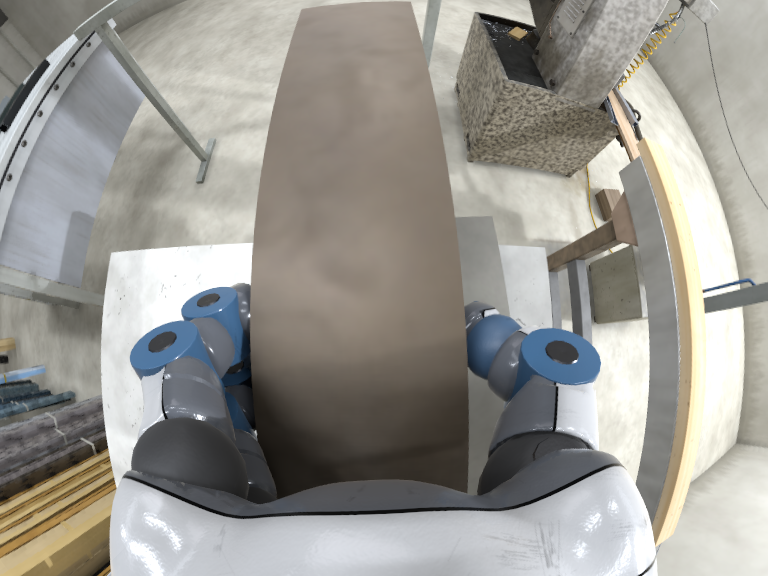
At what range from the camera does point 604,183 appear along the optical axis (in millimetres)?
1289

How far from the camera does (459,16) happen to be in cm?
155.9

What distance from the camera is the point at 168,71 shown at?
1421 millimetres

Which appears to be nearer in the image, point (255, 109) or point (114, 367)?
point (114, 367)

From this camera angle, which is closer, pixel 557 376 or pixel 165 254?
pixel 557 376

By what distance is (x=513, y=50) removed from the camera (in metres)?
0.832

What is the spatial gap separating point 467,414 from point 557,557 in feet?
0.210

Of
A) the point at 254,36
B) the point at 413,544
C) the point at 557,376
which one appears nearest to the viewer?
the point at 413,544

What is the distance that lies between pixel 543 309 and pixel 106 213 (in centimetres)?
215.4

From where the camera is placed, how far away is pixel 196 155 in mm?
1154

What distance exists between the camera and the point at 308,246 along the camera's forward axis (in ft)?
0.308

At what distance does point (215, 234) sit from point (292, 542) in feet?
4.596

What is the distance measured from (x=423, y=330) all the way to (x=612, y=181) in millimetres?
1927

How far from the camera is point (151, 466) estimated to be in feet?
0.105

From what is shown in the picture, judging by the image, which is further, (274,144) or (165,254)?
(165,254)

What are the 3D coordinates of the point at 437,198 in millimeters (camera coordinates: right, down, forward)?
(18, -31, 97)

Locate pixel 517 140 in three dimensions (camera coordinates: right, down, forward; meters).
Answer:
(0.564, -0.624, 1.042)

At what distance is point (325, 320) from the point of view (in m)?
0.090

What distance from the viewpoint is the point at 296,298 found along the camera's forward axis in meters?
0.091

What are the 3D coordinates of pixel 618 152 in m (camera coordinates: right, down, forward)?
(1.548, -0.894, 1.349)

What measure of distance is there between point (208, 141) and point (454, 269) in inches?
66.57

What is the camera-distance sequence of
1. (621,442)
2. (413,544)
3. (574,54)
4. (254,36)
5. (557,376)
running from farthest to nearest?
(254,36) → (621,442) → (574,54) → (557,376) → (413,544)

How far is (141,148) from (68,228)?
1.072 metres
